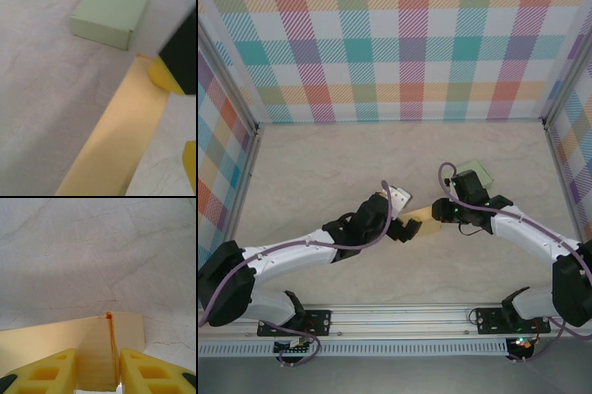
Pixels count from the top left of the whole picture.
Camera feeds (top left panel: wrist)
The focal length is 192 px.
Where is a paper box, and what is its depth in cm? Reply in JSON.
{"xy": [124, 133], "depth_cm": 14.3}
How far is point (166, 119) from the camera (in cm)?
25.4
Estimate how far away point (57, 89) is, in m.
0.285
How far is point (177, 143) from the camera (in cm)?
23.6
